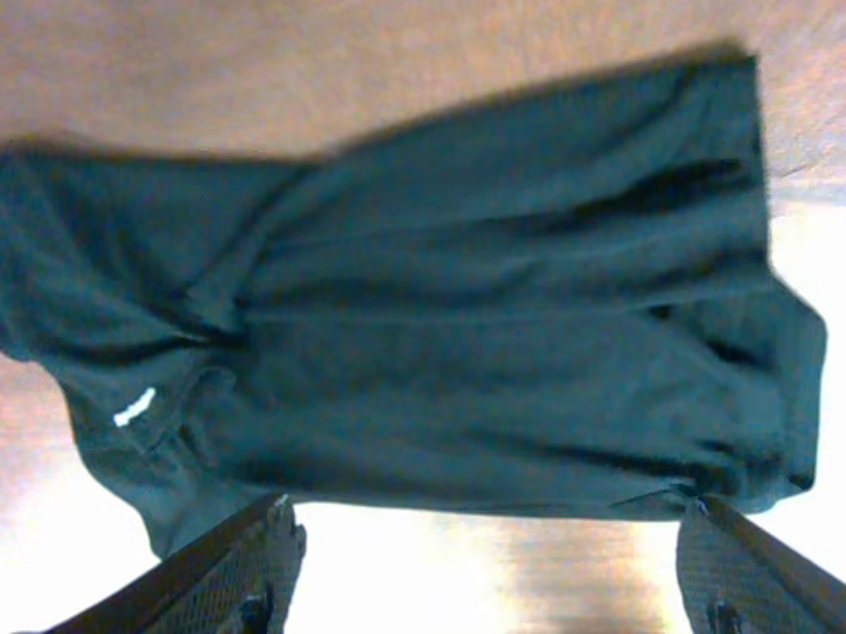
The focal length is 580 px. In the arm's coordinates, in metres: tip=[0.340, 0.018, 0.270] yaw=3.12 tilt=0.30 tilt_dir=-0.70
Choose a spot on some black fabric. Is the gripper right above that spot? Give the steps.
Black fabric: pixel (467, 322)
Going straight down, the gripper lands at: (592, 270)
Error right in the image: about -0.079 m
Error up in the image: about -0.039 m
Image right, in the arm's axes = (cos(yaw), sin(yaw)) = (cos(3.12), sin(3.12)) = (-1.000, 0.022)
Image up, in the arm's axes = (-sin(yaw), cos(yaw)) = (-0.022, -1.000)
Move = error right * image right + error up * image up = -0.079 * (-1.000, 0.022) + (-0.039) * (-0.022, -1.000) = (0.080, 0.037) m
New position = tip + move = (0.340, 0.018) + (0.080, 0.037) = (0.420, 0.055) m
Distance to move = sqrt(0.080^2 + 0.037^2) = 0.088 m
Lined up (within 0.02 m)? 0.088 >= 0.02, so no
